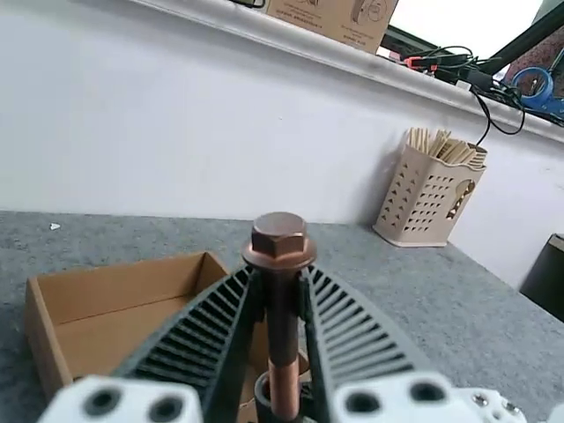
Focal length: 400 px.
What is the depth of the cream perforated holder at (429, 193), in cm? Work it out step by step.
Physical size ~ 15.2 cm
Edge pixels: (410, 246), (443, 162)
Apparent size = sqrt((443 - 410)**2 + (246 - 162)**2) = 90 px
Distance from the camera = focal length * physical size / apparent size = 400 * 15.2 / 90 = 67.6 cm
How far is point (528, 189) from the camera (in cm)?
87.2
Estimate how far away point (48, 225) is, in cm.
42.9
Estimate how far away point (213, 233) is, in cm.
51.9
